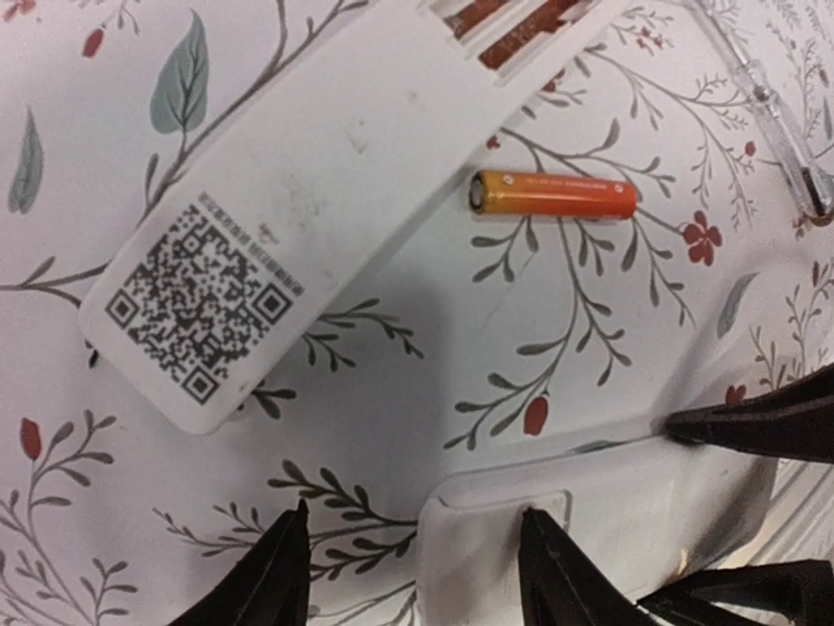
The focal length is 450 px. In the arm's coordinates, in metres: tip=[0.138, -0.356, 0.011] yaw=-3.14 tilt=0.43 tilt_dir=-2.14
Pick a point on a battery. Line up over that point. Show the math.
Battery: pixel (497, 192)
Going straight down, the gripper lands at: (404, 509)
Gap right in the picture ≈ 0.018 m
Gap up in the picture ≈ 0.076 m
Picture right, in the arm's axes = (cos(yaw), sin(yaw)) = (cos(-3.14), sin(-3.14)) = (-1.000, -0.002)
Picture up, in the arm's axes = (-sin(yaw), cos(yaw)) = (0.002, -1.000)
Move = gap right * picture right + gap up * picture up = 0.018 * (-1.000, -0.002) + 0.076 * (0.002, -1.000) = (-0.018, -0.076) m
Target = tip + move = (0.138, -0.356) + (-0.018, -0.076) = (0.120, -0.432) m
Distance to move = sqrt((-0.018)^2 + (-0.076)^2) = 0.078 m
Lined up before moving (within 0.02 m)? 0.078 >= 0.02, so no
